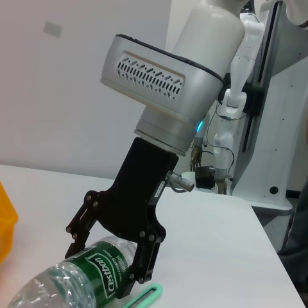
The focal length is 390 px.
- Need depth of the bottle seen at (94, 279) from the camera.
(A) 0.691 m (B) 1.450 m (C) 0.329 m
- C
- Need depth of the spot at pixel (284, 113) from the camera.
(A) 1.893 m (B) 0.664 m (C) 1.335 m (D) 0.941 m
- A
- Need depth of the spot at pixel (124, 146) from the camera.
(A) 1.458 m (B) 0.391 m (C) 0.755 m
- C
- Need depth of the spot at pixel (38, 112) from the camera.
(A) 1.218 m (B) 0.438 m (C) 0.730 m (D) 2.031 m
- C
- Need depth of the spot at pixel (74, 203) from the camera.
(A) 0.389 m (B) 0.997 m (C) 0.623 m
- C
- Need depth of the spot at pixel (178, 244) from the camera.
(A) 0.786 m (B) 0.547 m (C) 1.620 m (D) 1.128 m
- B
